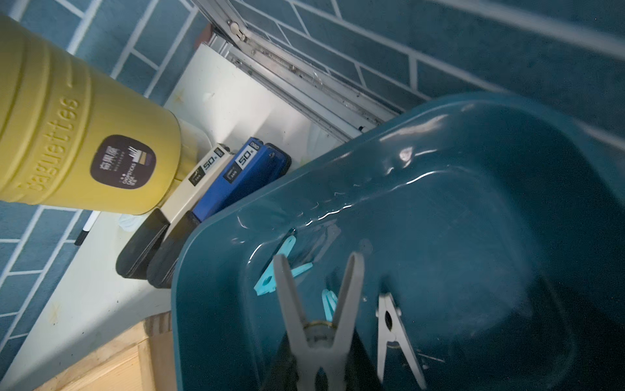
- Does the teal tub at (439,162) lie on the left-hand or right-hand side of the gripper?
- right
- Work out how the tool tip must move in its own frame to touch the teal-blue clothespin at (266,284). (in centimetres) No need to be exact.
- 4 cm left / 6 cm down / 8 cm forward
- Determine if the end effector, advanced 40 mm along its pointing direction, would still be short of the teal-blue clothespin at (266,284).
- yes
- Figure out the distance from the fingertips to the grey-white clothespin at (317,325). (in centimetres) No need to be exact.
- 1 cm
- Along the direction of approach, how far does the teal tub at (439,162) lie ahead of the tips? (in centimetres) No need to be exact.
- 9 cm
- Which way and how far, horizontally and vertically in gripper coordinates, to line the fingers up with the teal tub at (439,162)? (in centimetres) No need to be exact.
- 9 cm right / 4 cm up
